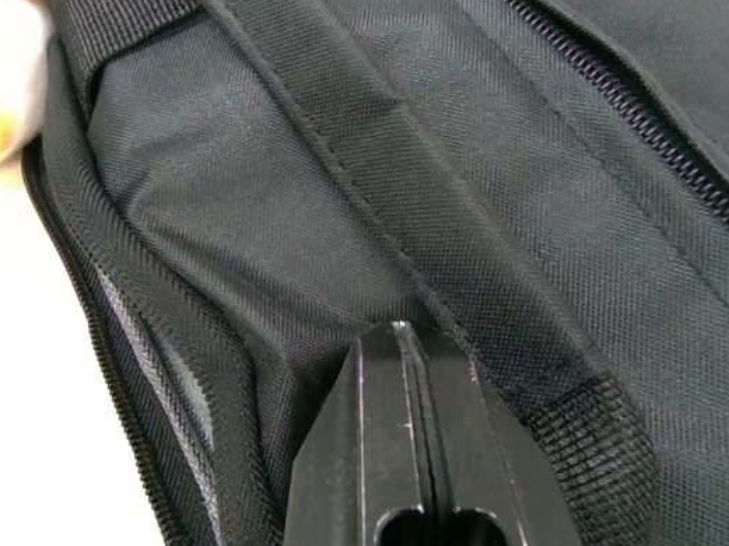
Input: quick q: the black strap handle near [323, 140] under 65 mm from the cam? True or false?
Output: False.
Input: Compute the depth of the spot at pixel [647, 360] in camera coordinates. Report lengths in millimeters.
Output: Approximately 90 mm.
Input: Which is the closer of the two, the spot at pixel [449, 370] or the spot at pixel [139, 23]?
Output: The spot at pixel [449, 370].
